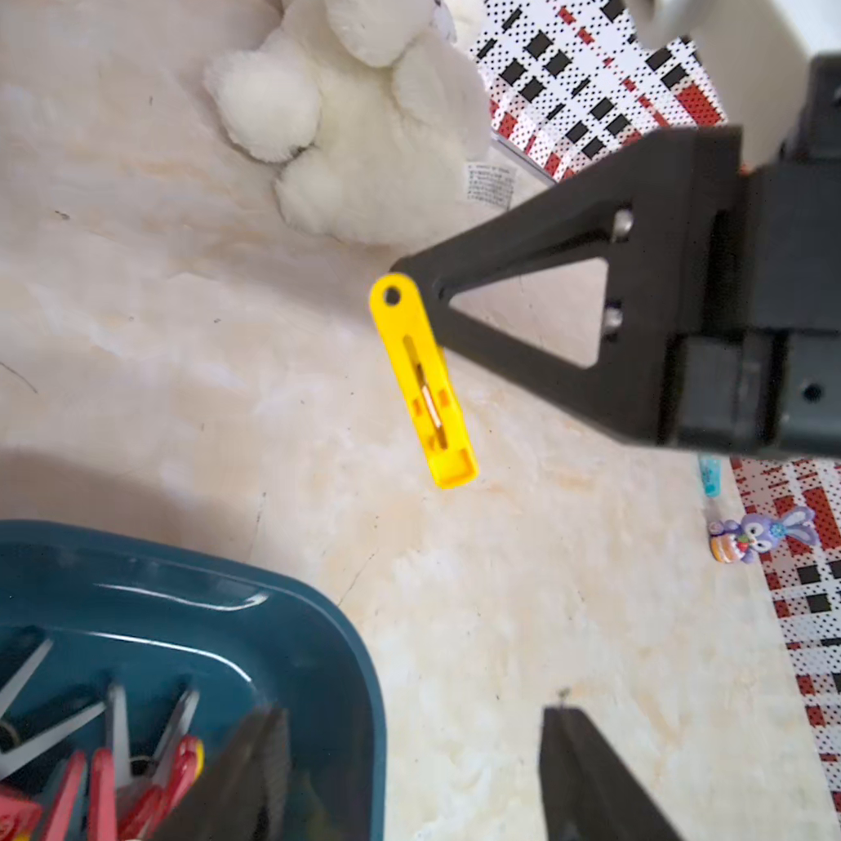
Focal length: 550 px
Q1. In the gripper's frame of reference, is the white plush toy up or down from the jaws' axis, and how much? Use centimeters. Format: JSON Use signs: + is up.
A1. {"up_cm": 9.9}

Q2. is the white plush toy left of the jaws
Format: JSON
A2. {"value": true}

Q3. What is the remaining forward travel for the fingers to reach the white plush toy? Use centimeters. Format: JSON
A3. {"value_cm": 28.8}

